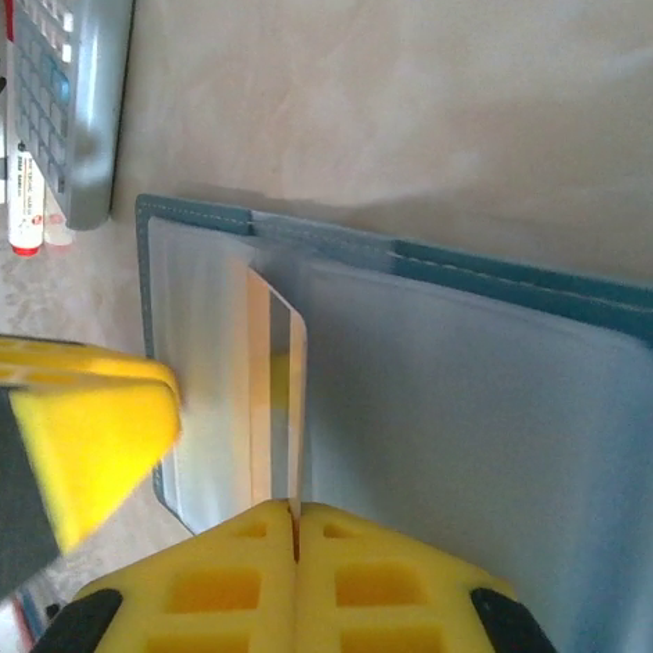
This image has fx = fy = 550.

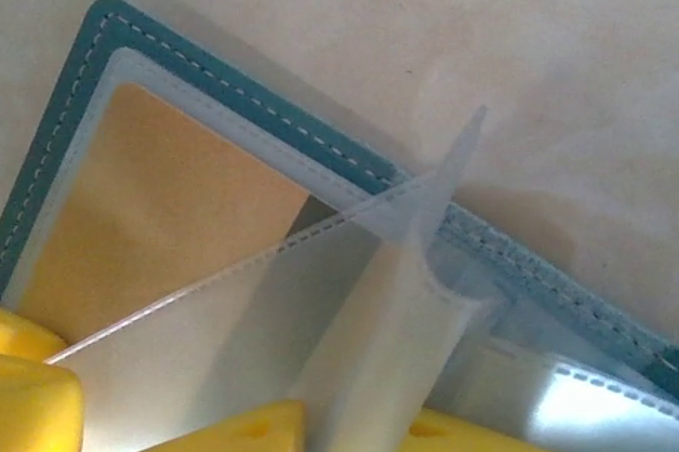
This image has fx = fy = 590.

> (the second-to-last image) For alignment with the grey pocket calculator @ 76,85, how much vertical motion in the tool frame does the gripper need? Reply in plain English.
Viewed through the wrist-mounted camera, the grey pocket calculator @ 76,85 is displaced vertically from the gripper's boresight by 0.067m up.
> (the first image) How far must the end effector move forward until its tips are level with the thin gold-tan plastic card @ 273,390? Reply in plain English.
The gripper's remaining advance to be level with the thin gold-tan plastic card @ 273,390 is 0.035m.
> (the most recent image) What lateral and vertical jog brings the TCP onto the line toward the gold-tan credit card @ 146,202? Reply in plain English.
Getting the TCP in line with the gold-tan credit card @ 146,202 takes 0.033m to the left and 0.031m up.
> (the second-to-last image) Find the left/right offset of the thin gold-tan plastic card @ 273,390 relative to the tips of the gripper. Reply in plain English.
Compared with the fingertips, the thin gold-tan plastic card @ 273,390 sits off to the side by 0.004m to the left.
